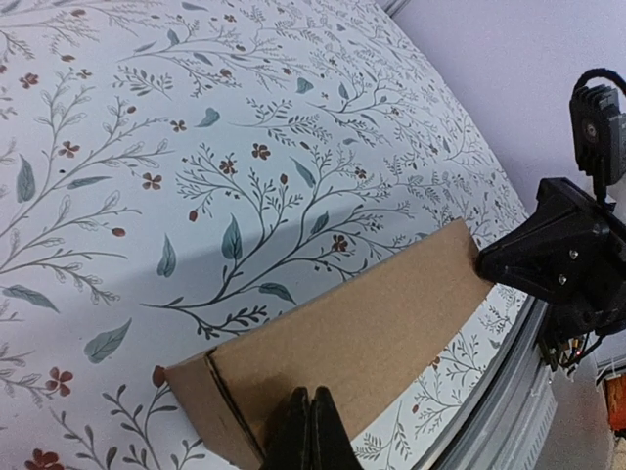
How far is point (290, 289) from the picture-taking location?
0.22 meters

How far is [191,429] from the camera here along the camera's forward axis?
0.15m

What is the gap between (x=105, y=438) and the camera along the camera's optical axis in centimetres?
12.2

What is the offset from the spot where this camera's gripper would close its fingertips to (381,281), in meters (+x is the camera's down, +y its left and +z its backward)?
(-0.031, -0.030, -0.045)

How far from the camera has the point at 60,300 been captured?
0.14 meters

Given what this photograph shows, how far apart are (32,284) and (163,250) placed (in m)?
0.08

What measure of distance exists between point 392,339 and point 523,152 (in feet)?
2.17

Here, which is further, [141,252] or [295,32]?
[295,32]

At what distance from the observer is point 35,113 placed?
0.17 m

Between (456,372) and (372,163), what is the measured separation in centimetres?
22.3

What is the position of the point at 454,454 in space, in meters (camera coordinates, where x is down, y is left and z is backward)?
(0.197, -0.127, -0.228)

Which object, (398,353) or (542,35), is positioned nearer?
(398,353)

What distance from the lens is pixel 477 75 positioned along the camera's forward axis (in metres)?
0.63

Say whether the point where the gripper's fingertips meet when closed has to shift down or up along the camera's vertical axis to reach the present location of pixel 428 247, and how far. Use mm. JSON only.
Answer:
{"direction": "up", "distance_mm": 44}

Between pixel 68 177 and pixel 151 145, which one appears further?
pixel 151 145

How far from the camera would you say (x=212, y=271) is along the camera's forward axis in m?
0.20

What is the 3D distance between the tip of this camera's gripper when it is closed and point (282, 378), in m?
0.01

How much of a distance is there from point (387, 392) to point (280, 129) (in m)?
0.23

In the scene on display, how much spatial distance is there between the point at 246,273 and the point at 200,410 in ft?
0.33

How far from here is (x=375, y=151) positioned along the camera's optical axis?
348mm

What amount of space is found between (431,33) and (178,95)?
2.285 ft

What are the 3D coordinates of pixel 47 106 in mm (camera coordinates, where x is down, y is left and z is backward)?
(-87, 185, -174)

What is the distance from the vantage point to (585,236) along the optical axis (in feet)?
0.50

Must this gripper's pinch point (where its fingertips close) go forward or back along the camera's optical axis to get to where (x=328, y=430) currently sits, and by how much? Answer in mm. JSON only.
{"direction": "back", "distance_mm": 21}

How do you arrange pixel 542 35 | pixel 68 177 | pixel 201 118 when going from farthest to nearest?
pixel 542 35, pixel 201 118, pixel 68 177

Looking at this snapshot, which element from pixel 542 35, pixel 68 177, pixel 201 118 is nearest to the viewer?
pixel 68 177

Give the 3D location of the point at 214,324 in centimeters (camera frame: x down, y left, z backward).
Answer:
(5.5, 5.5, -18.3)
